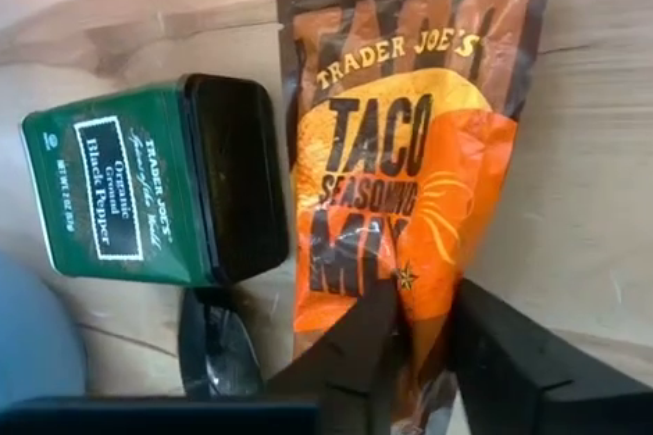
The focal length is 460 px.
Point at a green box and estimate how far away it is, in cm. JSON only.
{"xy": [154, 161], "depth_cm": 12.9}
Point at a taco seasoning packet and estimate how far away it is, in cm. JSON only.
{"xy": [410, 50], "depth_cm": 9.6}
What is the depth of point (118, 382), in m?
0.215
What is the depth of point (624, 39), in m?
0.099
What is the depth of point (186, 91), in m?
0.120
